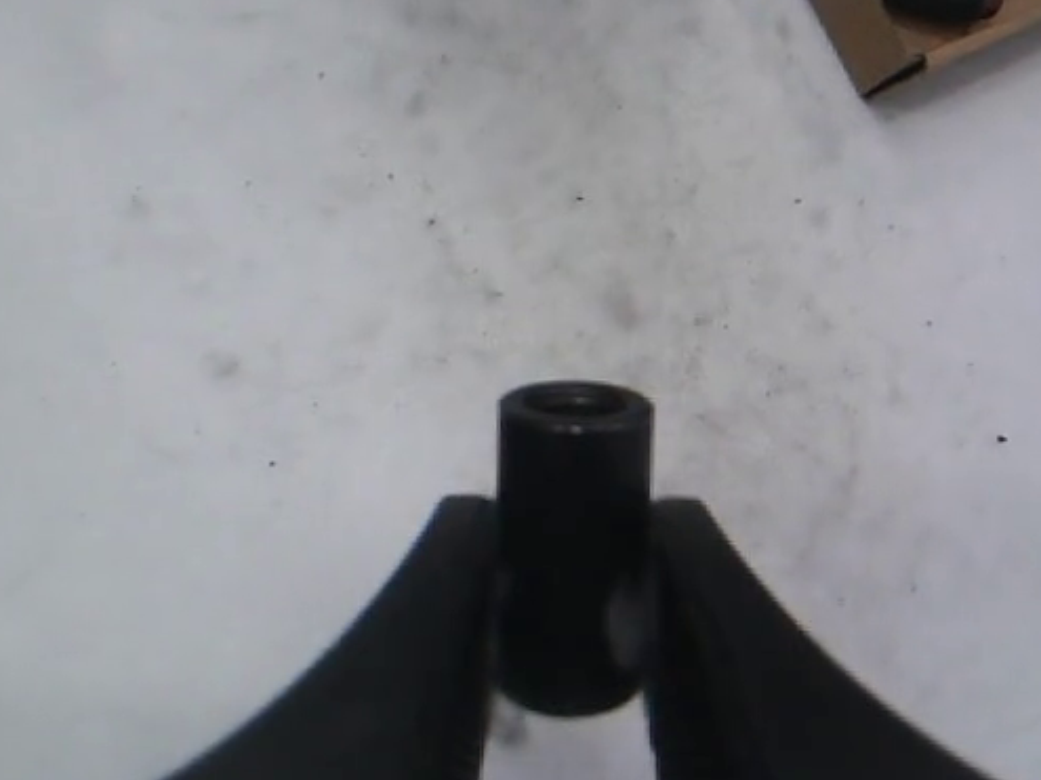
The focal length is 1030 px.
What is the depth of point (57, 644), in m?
0.30
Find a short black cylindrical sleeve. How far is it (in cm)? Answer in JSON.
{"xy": [573, 469], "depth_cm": 10.9}
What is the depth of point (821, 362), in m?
0.38
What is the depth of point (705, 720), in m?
0.08
